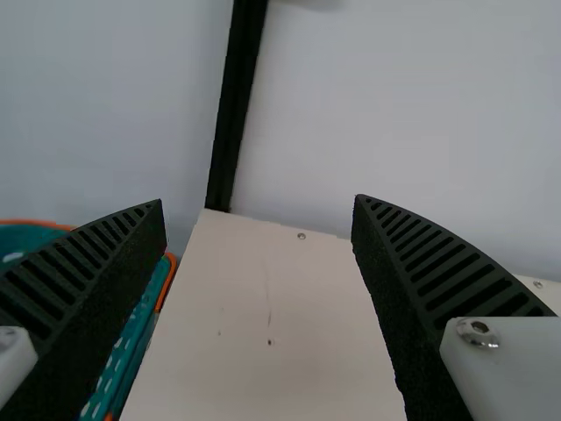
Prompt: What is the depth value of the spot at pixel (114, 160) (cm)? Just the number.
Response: 56.9

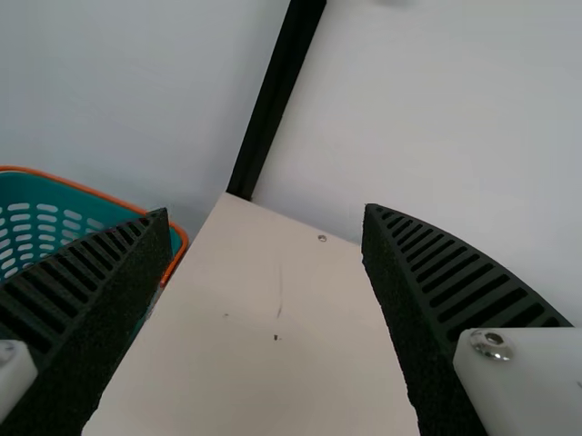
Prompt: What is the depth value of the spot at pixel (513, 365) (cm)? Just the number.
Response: 6.3

